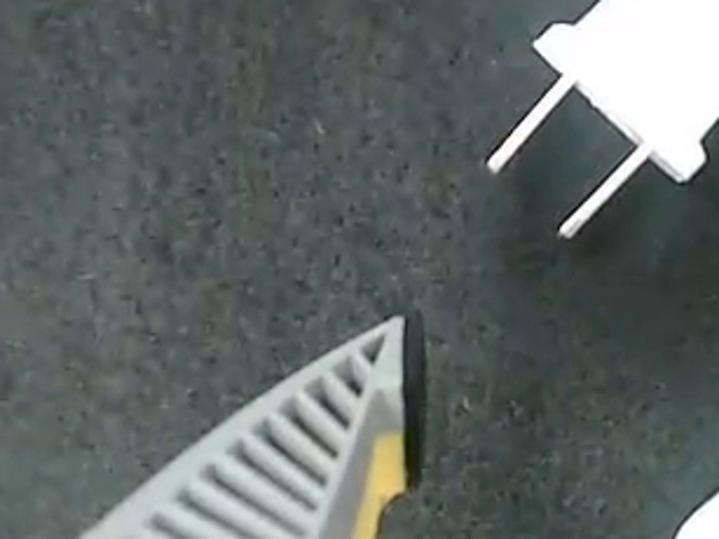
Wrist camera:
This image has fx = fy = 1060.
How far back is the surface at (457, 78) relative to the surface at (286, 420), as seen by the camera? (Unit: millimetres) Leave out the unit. 24
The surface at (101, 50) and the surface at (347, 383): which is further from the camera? surface at (101, 50)
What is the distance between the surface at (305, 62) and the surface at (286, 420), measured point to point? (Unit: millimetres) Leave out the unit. 49
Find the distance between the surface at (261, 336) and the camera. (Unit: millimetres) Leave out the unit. 148
